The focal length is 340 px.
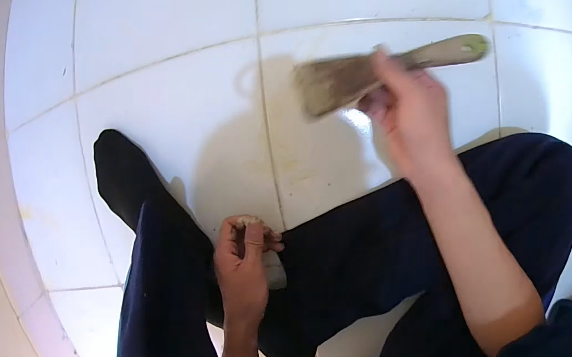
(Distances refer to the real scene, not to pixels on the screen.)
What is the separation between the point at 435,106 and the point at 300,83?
12.3cm

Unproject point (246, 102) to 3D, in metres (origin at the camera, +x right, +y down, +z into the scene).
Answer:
(-0.051, -0.092, 0.408)

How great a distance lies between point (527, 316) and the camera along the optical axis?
0.814ft

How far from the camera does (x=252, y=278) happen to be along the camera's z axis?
36.1 cm

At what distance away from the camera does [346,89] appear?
0.985 feet

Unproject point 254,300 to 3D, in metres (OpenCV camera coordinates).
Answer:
(-0.040, 0.131, 0.358)

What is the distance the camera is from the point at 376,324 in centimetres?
46.7

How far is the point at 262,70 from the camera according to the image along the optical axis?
0.398 meters

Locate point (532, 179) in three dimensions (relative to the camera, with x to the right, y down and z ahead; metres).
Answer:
(0.246, -0.005, 0.278)

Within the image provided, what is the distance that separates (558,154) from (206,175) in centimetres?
41.9

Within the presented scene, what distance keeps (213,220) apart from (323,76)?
24.1 centimetres

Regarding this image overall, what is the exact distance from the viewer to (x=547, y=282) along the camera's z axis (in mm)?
287

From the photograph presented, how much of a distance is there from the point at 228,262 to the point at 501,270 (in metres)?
0.285

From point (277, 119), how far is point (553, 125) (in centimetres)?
38.2

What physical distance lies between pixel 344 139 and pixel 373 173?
0.180 feet

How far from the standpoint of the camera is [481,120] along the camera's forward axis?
38.4cm

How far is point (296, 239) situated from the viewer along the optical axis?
1.392 ft

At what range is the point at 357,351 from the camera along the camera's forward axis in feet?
1.567
